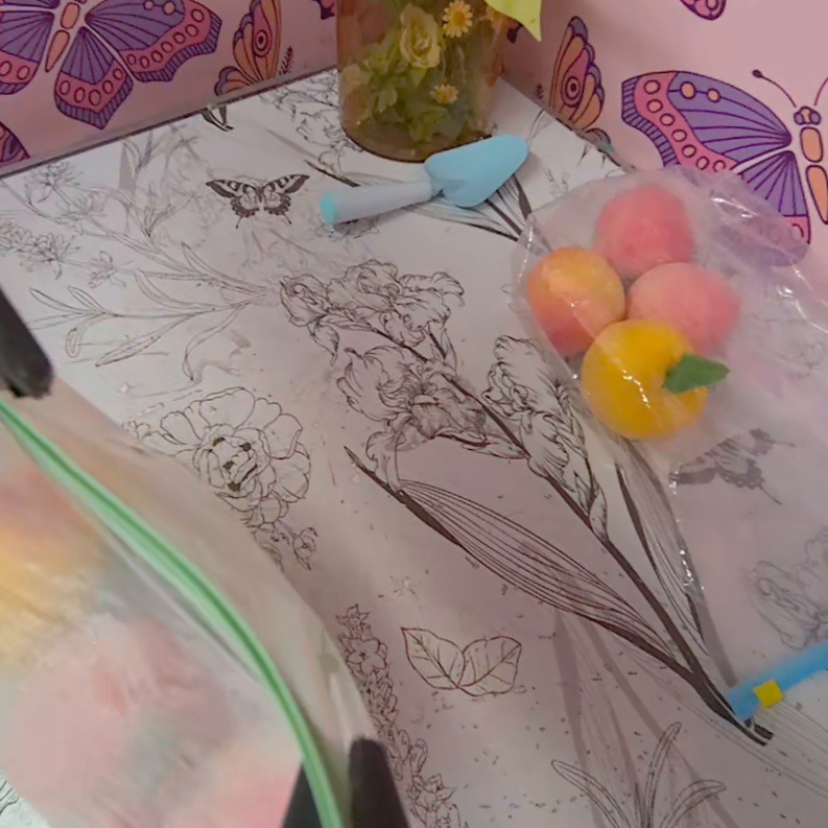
The peach seen at (571,285) is approximately 59mm in width.
The picture puts the peach seen at (571,285) at a depth of 467mm.
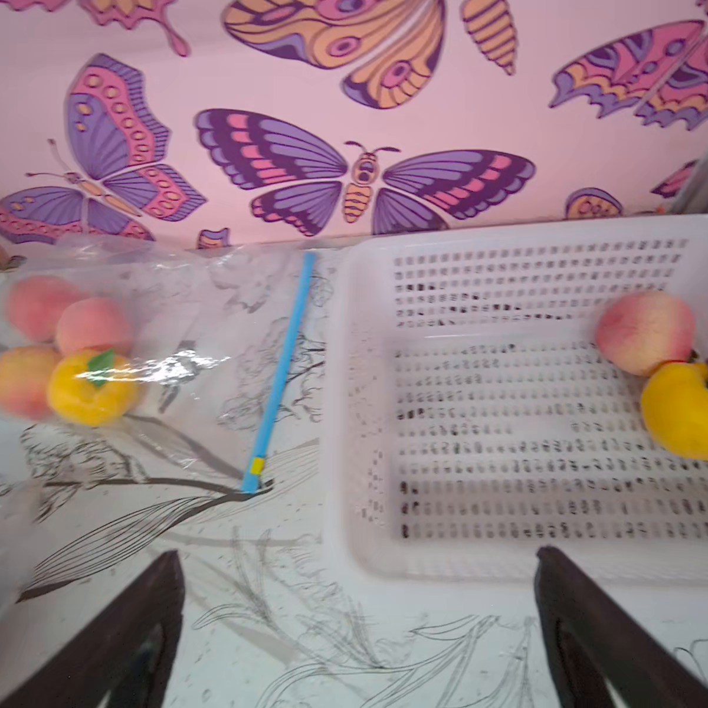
The pink peach seen at (39,298) is approximately 58mm in width.
The picture puts the pink peach seen at (39,298) at a depth of 411mm.
